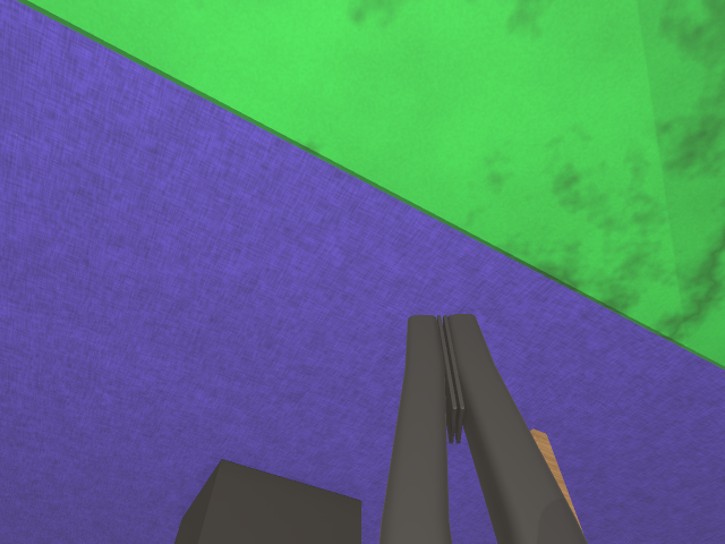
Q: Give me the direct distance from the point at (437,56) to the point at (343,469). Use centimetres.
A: 190 centimeters
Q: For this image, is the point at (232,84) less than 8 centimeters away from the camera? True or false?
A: False
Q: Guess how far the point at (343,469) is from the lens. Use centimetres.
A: 181 centimeters
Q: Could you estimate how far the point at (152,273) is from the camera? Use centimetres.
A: 126 centimeters
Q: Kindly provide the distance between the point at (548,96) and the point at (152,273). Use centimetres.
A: 131 centimeters
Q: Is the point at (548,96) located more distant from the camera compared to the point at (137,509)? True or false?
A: False
